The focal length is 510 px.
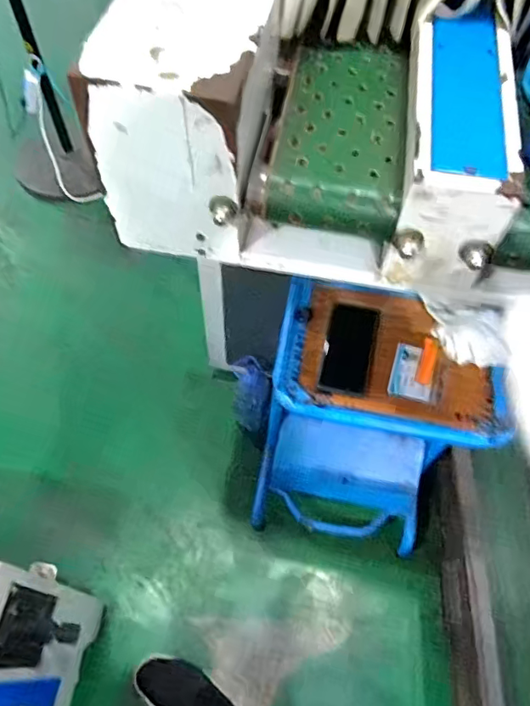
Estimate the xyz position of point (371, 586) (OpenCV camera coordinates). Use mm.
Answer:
(245, 539, 1168)

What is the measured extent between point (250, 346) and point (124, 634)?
707 millimetres

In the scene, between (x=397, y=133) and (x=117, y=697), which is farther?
(x=117, y=697)

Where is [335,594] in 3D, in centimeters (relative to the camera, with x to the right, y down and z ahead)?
(16.3, 55.5, 116.5)

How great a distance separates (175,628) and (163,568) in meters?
0.128

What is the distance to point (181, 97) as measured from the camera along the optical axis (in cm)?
42.9

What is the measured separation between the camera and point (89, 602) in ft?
3.333

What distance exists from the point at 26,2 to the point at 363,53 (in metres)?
1.238

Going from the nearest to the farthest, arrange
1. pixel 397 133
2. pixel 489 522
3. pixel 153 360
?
1. pixel 397 133
2. pixel 489 522
3. pixel 153 360

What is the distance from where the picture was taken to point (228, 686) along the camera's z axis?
3.563ft

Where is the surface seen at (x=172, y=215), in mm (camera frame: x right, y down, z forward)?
(-102, -152, 559)

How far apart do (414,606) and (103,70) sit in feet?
3.911

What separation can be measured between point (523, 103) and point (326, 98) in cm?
23.2

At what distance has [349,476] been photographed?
3.807 ft

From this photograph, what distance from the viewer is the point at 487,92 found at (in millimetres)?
531

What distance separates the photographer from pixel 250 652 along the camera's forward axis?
1.123 metres

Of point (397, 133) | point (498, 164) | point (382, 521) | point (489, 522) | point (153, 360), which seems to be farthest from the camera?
point (153, 360)

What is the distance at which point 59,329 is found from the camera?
1307 millimetres

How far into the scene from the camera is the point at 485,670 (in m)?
0.905

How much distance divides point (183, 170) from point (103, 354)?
35.48 inches

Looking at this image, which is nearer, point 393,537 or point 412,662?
point 412,662

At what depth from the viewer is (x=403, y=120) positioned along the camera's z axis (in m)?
0.564

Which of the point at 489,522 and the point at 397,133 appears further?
the point at 489,522
